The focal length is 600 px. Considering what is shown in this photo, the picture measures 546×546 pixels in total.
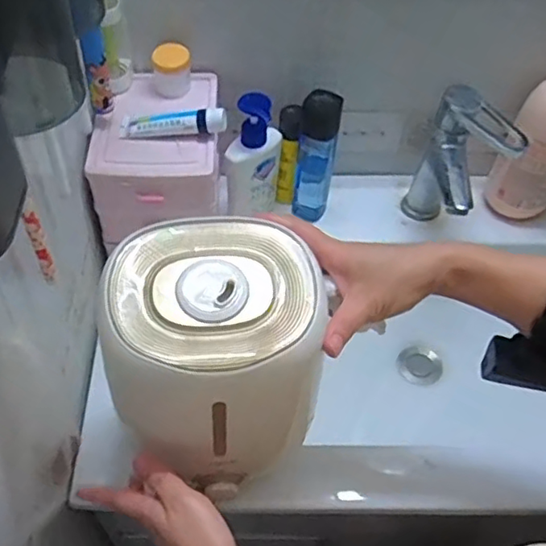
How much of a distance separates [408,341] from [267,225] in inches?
17.04

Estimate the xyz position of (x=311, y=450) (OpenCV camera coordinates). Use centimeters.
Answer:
(3.8, 18.4, 60.2)

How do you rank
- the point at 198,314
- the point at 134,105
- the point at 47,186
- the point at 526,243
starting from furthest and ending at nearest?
the point at 526,243
the point at 134,105
the point at 47,186
the point at 198,314

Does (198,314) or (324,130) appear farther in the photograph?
(324,130)

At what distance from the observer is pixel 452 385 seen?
0.773 m

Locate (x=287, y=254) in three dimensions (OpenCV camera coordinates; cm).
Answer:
(1.0, -1.1, 44.0)

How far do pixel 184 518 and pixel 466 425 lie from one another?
472 mm

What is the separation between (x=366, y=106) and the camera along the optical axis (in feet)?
2.541

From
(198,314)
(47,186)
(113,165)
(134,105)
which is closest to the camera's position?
(198,314)

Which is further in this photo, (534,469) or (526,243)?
(526,243)

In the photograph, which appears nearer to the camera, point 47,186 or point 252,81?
point 47,186

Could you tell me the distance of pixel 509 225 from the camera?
0.800 m

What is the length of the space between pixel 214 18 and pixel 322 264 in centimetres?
35.3

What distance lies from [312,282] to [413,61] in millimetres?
411

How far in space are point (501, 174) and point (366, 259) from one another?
393mm

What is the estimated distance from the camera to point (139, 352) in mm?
386

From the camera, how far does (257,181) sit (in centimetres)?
74.1

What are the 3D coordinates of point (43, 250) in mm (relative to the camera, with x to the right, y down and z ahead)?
(-169, -16, 431)

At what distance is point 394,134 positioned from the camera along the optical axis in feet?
2.657

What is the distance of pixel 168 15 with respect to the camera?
0.663 m

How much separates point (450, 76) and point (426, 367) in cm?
35.7

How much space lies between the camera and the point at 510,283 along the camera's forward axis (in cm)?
43.3

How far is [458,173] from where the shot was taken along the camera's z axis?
69.0 cm
